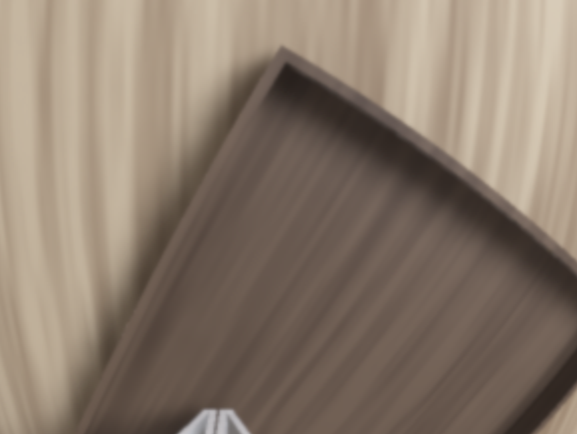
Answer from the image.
What distance is the surface at (74, 375) from the camera at?
Somewhere near 11.8 centimetres.

is the tray seen at (344, 325) closer than 6 centimetres to the camera
Reply YES or NO.
NO

Distance of the surface at (44, 239) from the lens?
The depth is 10.7 centimetres.

Estimate the distance that separates the surface at (10, 195) and the tray seen at (344, 325).
Roughly 9.2 centimetres in a straight line.

What depth does the camera see the surface at (486, 421) at?
That's 13.0 centimetres.

Estimate how far from the lens the surface at (10, 195) is.
It's about 10.3 centimetres away.

